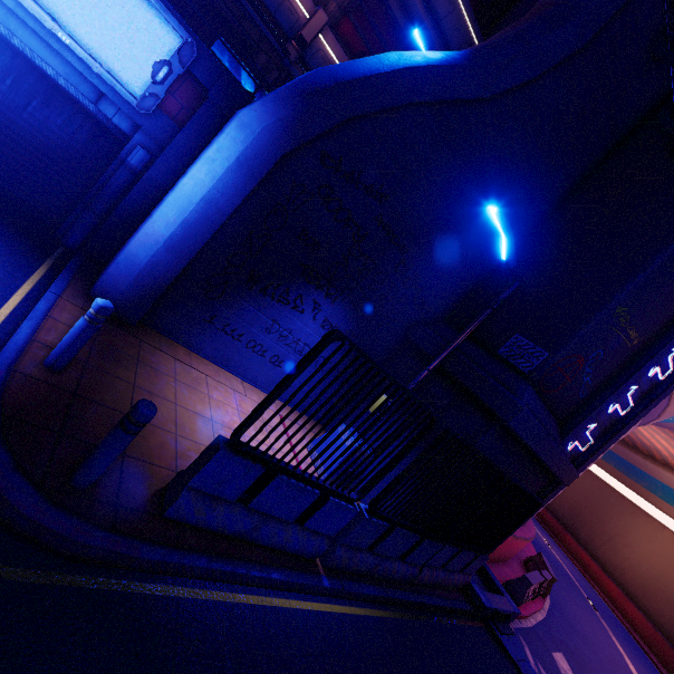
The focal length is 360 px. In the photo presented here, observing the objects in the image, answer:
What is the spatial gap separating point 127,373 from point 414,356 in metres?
6.51

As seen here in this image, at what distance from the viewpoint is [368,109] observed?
6.31m

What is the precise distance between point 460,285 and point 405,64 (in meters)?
5.20

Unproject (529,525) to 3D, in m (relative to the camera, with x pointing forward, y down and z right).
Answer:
(17.20, 8.96, 9.18)

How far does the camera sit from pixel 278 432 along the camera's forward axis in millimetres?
7709

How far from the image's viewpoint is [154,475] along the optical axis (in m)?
4.30

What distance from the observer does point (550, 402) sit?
8.34 meters

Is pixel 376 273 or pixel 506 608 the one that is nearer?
pixel 376 273

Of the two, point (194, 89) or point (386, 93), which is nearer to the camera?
point (386, 93)

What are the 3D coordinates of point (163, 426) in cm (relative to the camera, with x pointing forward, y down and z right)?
(509, 128, -248)

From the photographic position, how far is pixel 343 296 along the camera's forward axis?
27.4 feet

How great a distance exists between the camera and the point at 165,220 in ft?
20.0

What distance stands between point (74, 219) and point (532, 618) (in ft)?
55.3

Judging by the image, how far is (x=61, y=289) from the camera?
5814 millimetres

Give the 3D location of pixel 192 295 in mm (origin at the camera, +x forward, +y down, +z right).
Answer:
(7043, -835, -2865)

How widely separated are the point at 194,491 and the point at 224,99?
7.12m

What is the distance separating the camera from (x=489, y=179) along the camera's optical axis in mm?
8315

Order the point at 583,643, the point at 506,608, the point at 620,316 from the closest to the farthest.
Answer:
1. the point at 620,316
2. the point at 506,608
3. the point at 583,643

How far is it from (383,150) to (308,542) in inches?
278

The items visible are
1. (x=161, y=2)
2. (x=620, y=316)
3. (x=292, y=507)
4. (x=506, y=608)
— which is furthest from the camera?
(x=506, y=608)

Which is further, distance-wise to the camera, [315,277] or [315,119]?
[315,277]

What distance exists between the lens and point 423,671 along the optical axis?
555cm

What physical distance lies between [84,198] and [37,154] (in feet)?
3.34
